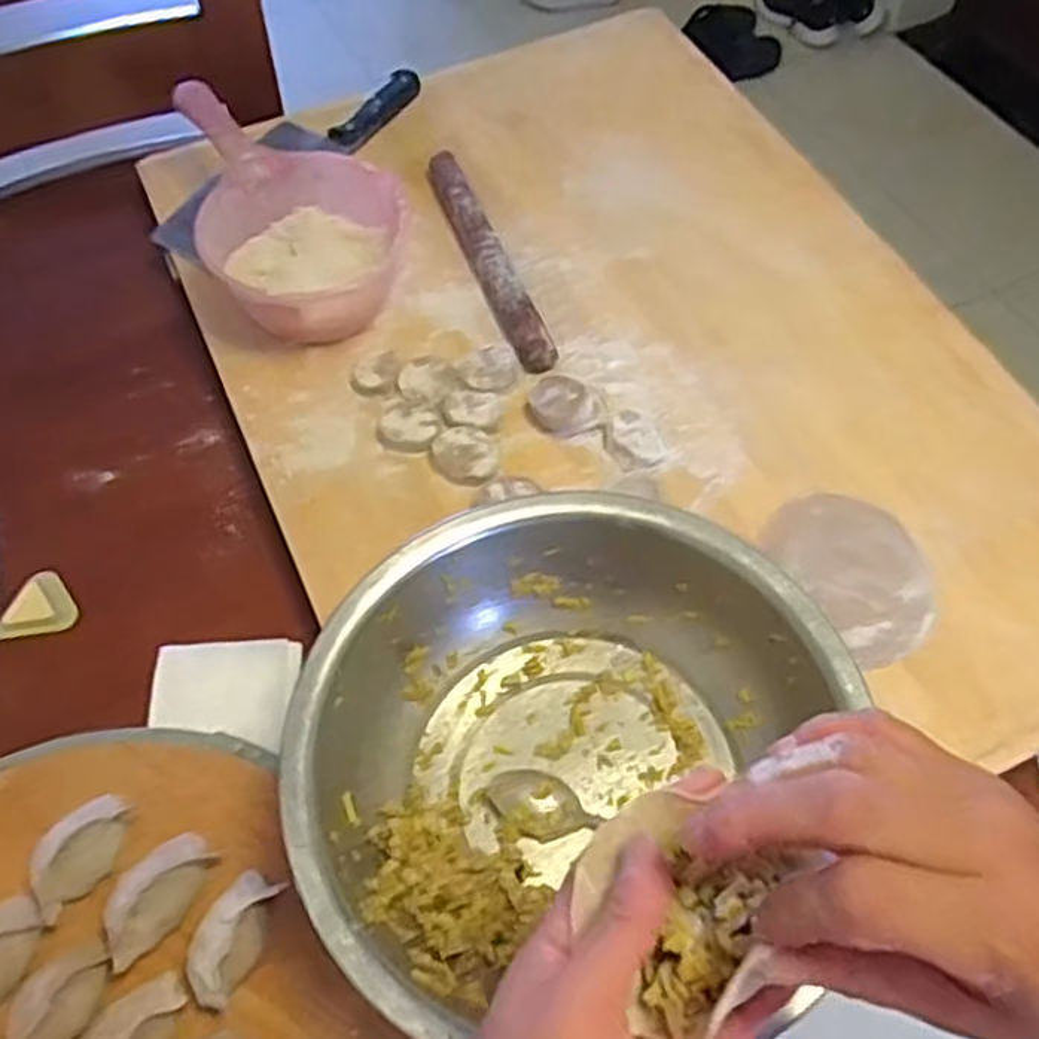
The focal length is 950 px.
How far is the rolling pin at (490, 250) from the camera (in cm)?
78.8
